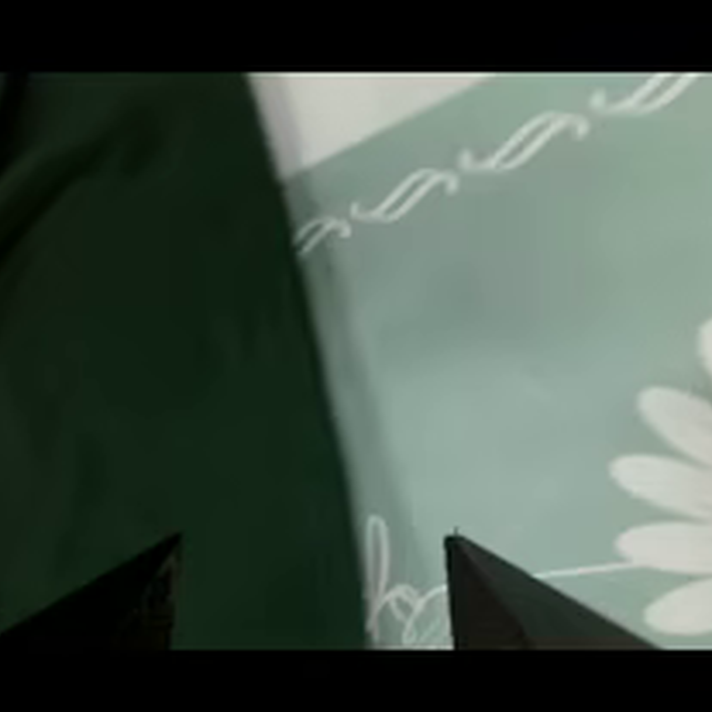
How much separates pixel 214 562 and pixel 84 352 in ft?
0.324

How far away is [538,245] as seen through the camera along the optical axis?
21.9cm

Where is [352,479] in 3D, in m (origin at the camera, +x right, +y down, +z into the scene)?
(-0.001, 0.042, 0.264)

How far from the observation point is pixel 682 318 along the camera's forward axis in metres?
0.207

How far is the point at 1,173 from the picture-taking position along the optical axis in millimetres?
308

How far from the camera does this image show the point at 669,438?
0.214 m

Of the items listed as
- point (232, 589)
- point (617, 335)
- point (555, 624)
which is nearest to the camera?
point (555, 624)

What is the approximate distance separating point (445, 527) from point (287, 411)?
6.6cm

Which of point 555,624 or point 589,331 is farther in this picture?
point 589,331

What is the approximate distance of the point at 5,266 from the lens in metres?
0.322

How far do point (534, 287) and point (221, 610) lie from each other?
179 mm

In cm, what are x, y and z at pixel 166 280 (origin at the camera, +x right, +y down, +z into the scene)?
(-6.8, -2.7, 28.2)

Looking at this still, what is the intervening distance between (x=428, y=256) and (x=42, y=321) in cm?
17.2

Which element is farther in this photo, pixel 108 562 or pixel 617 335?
pixel 108 562

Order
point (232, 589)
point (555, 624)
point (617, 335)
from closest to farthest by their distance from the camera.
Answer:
1. point (555, 624)
2. point (617, 335)
3. point (232, 589)

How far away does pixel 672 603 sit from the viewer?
0.223 m

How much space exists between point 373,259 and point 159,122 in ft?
0.298

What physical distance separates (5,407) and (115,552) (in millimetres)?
81

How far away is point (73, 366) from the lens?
0.315 metres

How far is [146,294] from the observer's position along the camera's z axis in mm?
289

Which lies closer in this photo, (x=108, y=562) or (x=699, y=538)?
(x=699, y=538)

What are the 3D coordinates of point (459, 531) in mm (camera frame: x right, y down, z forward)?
(33, 56, 250)

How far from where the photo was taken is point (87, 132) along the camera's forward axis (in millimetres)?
283
